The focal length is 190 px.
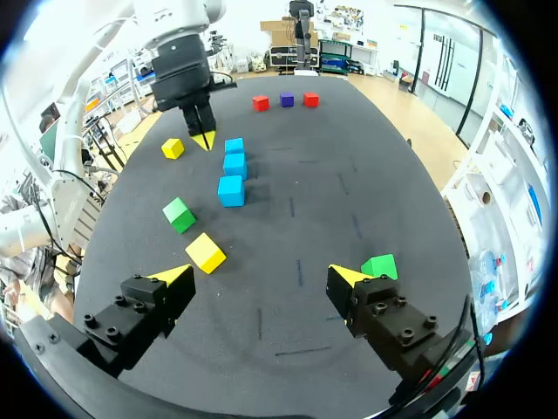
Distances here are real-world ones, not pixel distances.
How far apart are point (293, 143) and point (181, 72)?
22.9 cm

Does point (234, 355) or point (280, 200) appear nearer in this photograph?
point (234, 355)

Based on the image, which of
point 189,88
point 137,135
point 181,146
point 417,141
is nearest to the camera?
point 189,88

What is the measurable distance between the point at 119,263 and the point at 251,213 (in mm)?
226

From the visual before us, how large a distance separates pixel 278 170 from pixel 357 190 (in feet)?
0.417

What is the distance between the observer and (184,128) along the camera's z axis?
0.402 metres

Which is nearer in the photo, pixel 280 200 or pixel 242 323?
pixel 242 323

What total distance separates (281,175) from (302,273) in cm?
15.1

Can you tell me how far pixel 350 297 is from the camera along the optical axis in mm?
71

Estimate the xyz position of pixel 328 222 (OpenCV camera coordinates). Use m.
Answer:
(0.079, 0.025, 0.227)

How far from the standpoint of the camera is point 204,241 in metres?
0.191

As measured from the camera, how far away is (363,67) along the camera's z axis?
9.575 feet

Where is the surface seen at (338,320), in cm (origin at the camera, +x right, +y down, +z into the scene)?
(7.6, 12.5, 15.6)

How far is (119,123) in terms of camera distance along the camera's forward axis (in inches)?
82.13

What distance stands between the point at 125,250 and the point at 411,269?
411 mm

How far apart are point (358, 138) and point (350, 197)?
165mm

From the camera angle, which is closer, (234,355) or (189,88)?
(234,355)

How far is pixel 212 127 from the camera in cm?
26.2

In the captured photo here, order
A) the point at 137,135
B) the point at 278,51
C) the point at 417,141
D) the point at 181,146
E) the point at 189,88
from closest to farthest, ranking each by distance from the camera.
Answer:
the point at 189,88, the point at 181,146, the point at 417,141, the point at 137,135, the point at 278,51

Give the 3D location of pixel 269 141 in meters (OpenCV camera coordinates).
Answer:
(0.005, -0.114, 0.333)

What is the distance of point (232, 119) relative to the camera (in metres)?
0.400

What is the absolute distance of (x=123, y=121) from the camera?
208.9 cm

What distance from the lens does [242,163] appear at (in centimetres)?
25.8
